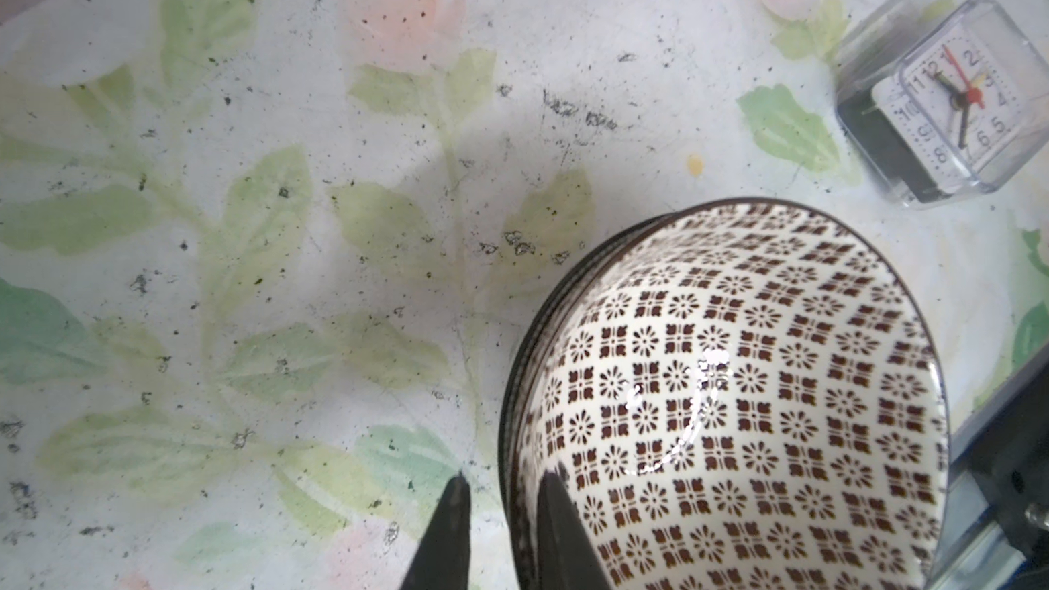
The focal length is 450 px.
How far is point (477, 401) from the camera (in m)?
0.169
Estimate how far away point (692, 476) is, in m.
0.150
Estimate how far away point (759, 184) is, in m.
0.191
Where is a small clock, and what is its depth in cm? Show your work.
Pixel: (954, 100)
Opposite edges: (877, 12), (1008, 178)
Size in pixels = √((1008 - 877)² + (178 - 12)²) = 211 px
Real size ≈ 8.4 cm
Depth = focal length · real size / size in pixels = 450 · 8.4 / 211 = 17.9 cm
